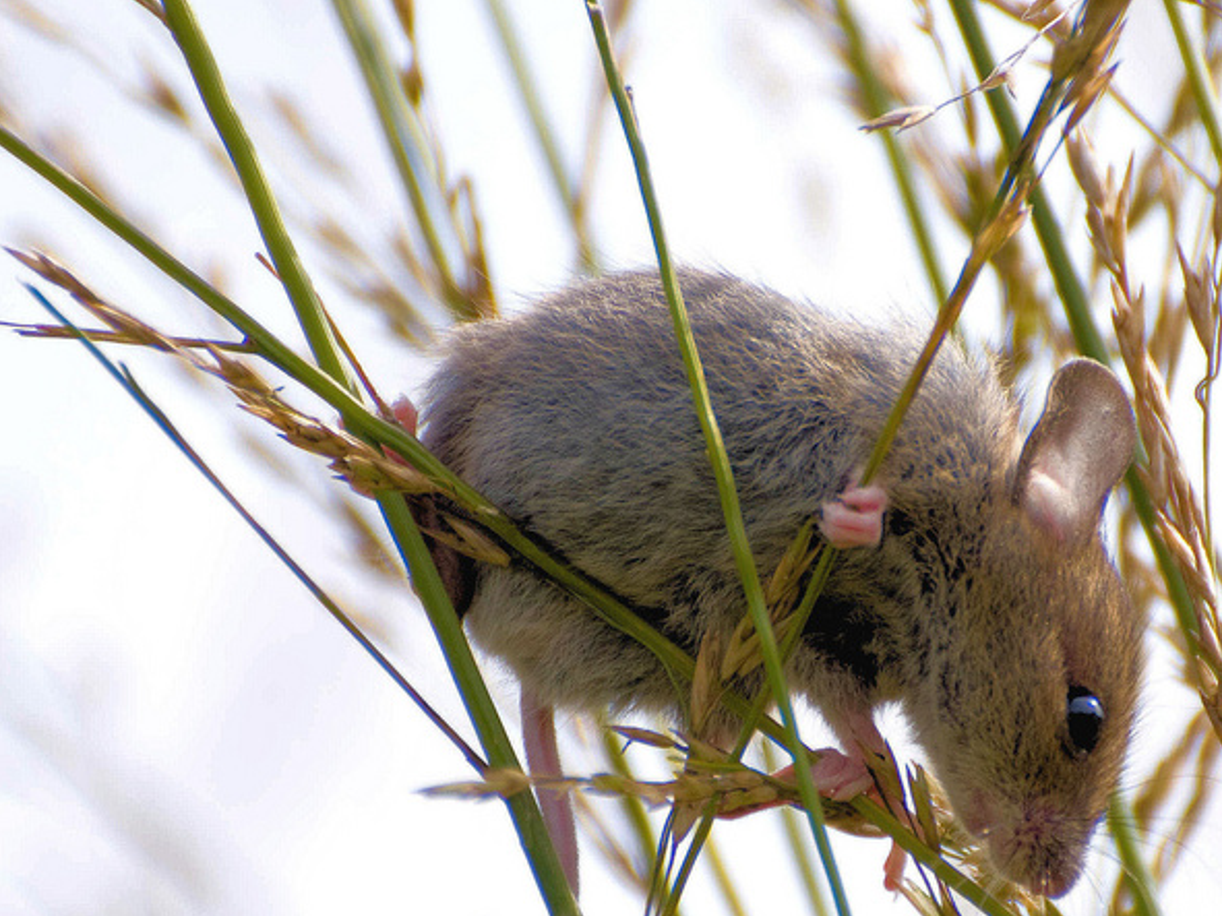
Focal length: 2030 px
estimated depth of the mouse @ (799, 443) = 6.2 inches.
